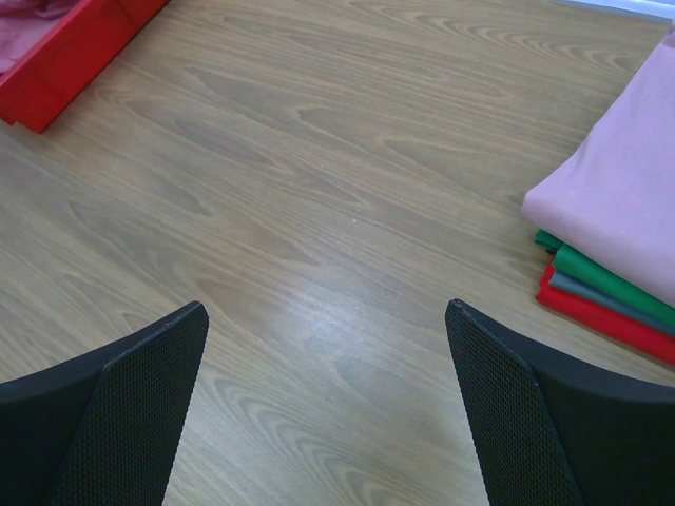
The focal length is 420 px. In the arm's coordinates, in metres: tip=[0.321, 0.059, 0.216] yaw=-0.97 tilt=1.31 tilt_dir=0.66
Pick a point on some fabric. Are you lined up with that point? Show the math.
Fabric: pixel (596, 316)
Where the gripper would land, going straight down: (385, 384)
Offset right in the picture ≈ 0.157 m
Offset up in the picture ≈ 0.038 m
Picture right, in the arm's axes = (cos(yaw), sin(yaw)) = (cos(-0.97), sin(-0.97)) = (0.565, -0.825)
Picture up, in the arm's axes = (-sin(yaw), cos(yaw)) = (0.825, 0.565)
Move = offset right × picture right + offset up × picture up = 0.157 × (0.565, -0.825) + 0.038 × (0.825, 0.565) = (0.120, -0.108) m
New position = tip + move = (0.321, 0.059) + (0.120, -0.108) = (0.441, -0.049) m
Length of the move = √(0.120² + (-0.108)²) = 0.161 m
Lined up (within 0.02 m)? 0.161 ≥ 0.02, so no
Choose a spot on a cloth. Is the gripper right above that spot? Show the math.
Cloth: pixel (608, 200)
Where the gripper would land, going straight down: (385, 384)
Offset right in the picture ≈ 0.158 m
Offset up in the picture ≈ 0.096 m
Picture right, in the arm's axes = (cos(yaw), sin(yaw)) = (cos(-0.97), sin(-0.97)) = (0.565, -0.825)
Picture up, in the arm's axes = (-sin(yaw), cos(yaw)) = (0.825, 0.565)
Move = offset right × picture right + offset up × picture up = 0.158 × (0.565, -0.825) + 0.096 × (0.825, 0.565) = (0.168, -0.076) m
New position = tip + move = (0.321, 0.059) + (0.168, -0.076) = (0.489, -0.017) m
Length of the move = √(0.168² + (-0.076)²) = 0.184 m
Lined up (within 0.02 m)? 0.184 ≥ 0.02, so no
